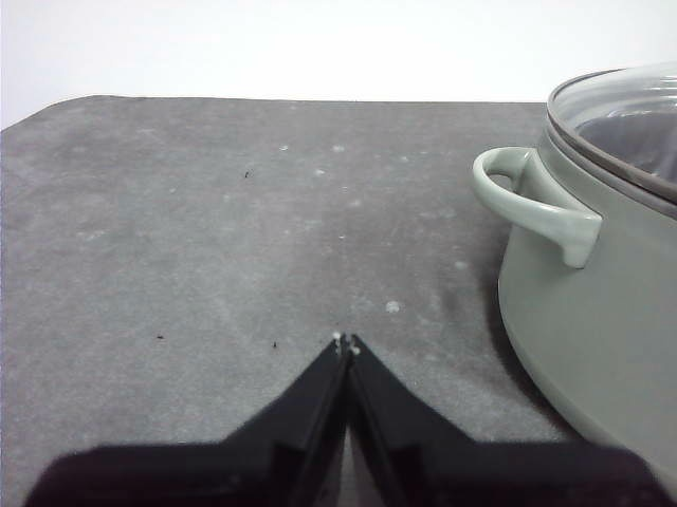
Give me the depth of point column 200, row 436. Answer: In camera coordinates, point column 200, row 436 has a depth of 9.6 inches.
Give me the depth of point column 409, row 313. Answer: In camera coordinates, point column 409, row 313 has a depth of 12.7 inches.
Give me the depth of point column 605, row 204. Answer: In camera coordinates, point column 605, row 204 has a depth of 7.5 inches.
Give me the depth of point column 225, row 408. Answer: In camera coordinates, point column 225, row 408 has a depth of 10.1 inches.
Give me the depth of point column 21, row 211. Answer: In camera coordinates, point column 21, row 211 has a depth of 17.2 inches.
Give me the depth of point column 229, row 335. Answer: In camera coordinates, point column 229, row 335 has a depth of 11.9 inches.
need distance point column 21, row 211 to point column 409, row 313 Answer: The distance of point column 21, row 211 from point column 409, row 313 is about 14.3 inches.
